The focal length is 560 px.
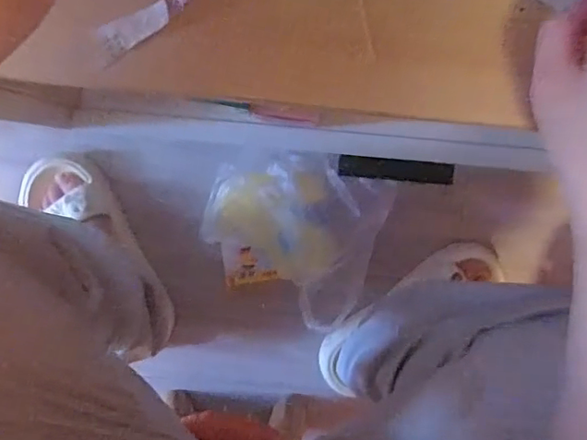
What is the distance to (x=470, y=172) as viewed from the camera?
738 millimetres

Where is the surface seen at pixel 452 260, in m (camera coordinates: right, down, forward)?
(0.216, 0.056, 0.759)

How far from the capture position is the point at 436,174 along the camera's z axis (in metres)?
0.558

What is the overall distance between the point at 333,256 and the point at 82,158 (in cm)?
34.3

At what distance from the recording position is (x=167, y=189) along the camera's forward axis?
2.477 ft

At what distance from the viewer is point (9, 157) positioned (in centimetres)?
70.4

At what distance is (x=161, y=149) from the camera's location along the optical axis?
74.8cm

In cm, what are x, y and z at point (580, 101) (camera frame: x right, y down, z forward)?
(12.3, -5.1, 24.2)

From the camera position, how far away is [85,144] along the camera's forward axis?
0.753 metres

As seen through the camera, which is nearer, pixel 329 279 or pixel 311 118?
pixel 311 118

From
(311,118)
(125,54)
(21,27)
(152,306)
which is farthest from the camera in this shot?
(152,306)

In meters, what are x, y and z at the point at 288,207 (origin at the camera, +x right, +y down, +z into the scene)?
(-0.006, -0.015, 0.682)

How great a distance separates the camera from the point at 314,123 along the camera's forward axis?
0.412 m

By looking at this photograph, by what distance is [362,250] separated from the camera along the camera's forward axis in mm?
709

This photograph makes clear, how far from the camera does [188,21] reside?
287mm

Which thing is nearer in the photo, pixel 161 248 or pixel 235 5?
pixel 235 5

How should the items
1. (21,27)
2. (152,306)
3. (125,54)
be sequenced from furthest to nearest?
(152,306) → (125,54) → (21,27)

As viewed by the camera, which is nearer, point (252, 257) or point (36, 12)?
point (36, 12)

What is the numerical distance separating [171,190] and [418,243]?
0.347 m

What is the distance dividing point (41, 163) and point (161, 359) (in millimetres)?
300

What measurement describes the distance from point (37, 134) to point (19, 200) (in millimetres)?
91

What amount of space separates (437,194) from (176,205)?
353 millimetres

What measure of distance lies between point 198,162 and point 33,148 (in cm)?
20.9
